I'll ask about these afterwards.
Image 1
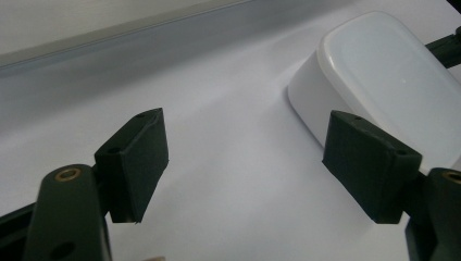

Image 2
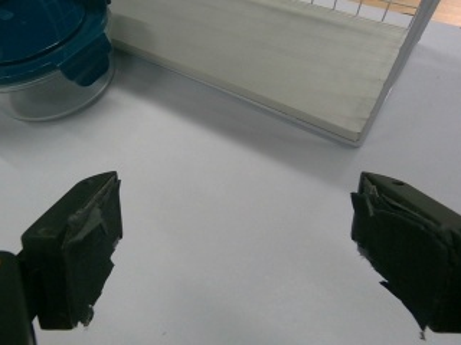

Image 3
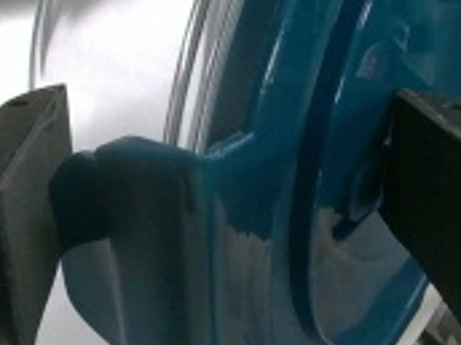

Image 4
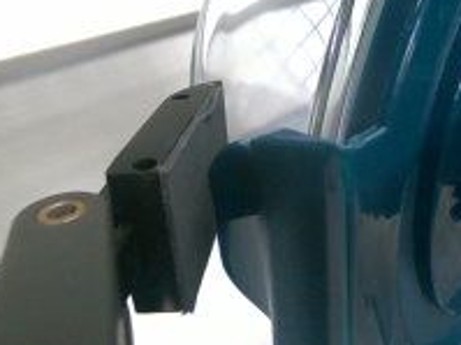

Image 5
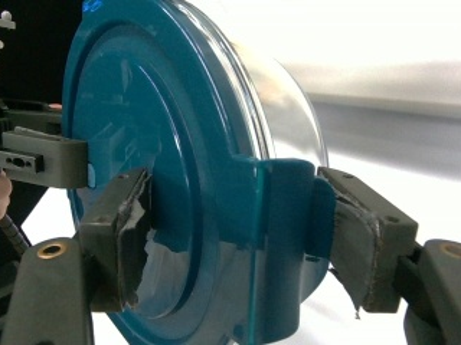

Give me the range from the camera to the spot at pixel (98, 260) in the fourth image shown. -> 6.9 centimetres
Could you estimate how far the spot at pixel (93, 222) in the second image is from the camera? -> 7.3 centimetres
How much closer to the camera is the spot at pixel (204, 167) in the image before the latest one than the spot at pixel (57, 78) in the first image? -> 6.7 centimetres
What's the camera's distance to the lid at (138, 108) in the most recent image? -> 9.7 centimetres
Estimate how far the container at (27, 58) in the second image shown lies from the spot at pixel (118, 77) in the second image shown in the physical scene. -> 9.7 centimetres
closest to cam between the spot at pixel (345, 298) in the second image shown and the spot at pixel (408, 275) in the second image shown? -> the spot at pixel (408, 275) in the second image shown
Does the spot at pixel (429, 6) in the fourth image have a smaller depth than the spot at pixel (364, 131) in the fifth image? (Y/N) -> Y
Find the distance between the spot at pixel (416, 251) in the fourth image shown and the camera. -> 9.6 centimetres
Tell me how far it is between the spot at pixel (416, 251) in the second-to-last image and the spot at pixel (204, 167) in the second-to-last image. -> 4.4 centimetres
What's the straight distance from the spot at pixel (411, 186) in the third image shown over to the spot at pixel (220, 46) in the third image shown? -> 4.3 centimetres
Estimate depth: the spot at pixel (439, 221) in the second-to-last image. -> 9.5 centimetres
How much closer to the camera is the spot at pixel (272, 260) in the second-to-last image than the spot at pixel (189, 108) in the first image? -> 9.4 centimetres
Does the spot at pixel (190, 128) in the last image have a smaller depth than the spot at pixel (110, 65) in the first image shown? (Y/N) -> Y
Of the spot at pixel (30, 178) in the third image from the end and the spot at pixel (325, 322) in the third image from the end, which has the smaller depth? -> the spot at pixel (30, 178) in the third image from the end
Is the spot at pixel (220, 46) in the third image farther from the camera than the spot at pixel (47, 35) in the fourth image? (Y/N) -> N
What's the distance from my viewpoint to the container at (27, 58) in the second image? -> 23.7 centimetres
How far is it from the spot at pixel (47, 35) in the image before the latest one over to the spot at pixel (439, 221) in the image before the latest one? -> 33.6 centimetres
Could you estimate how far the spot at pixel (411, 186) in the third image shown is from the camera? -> 10.4 centimetres
